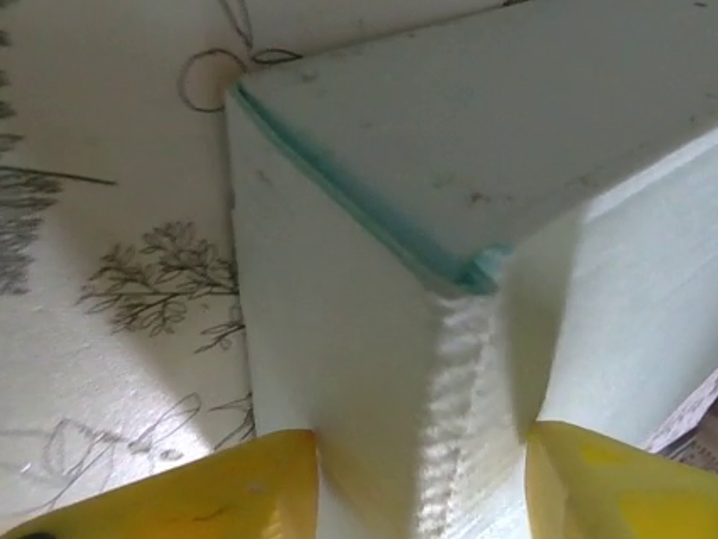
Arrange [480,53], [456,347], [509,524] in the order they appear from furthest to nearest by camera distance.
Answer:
[509,524], [480,53], [456,347]

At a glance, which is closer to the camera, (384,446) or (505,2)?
(384,446)

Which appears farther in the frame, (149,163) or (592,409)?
(592,409)

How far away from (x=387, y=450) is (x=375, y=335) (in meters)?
0.02

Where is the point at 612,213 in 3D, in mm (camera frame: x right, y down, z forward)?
(26, -6, 67)

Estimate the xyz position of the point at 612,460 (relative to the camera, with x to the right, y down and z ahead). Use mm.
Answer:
(30, 23, 78)

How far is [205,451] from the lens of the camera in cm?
11.8

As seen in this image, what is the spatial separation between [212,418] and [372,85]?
0.07m

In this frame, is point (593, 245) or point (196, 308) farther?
point (196, 308)

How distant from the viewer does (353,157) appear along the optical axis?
0.213ft

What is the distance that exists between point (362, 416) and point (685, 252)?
1.99 inches

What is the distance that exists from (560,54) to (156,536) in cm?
7.7

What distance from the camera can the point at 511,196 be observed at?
6.2 cm

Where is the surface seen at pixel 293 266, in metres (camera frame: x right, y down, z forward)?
(-0.008, -0.001, 0.078)

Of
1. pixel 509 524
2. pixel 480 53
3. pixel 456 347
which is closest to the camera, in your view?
pixel 456 347

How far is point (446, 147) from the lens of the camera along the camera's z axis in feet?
0.22

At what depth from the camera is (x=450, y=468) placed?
76 millimetres

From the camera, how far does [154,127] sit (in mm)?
75

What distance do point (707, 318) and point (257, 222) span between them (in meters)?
0.09

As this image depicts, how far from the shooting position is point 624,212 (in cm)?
6.8

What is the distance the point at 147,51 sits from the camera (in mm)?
69

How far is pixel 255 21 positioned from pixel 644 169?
0.05m

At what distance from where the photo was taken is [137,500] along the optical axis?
0.247 ft
